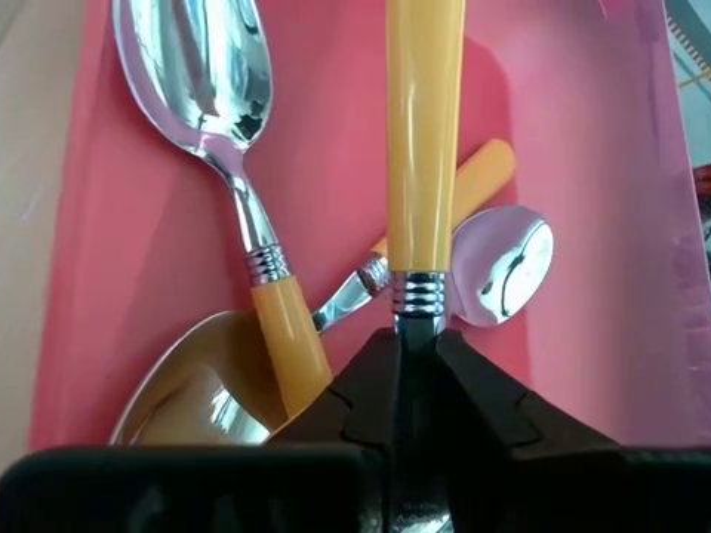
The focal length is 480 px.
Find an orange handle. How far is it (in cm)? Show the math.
Pixel: (294, 345)
Edge pixels: (268, 353), (319, 337)
Apparent span = sqrt((319 - 268)^2 + (353 - 337)^2) = 53 px
True span: about 1.5 cm
Depth = focal length * true span / apparent span = 480 * 1.5 / 53 = 13.6 cm
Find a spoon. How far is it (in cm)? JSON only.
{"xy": [191, 42], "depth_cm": 13.2}
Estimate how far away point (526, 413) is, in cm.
6.7
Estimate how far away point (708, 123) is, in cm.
284.4
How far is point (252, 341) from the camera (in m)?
0.136
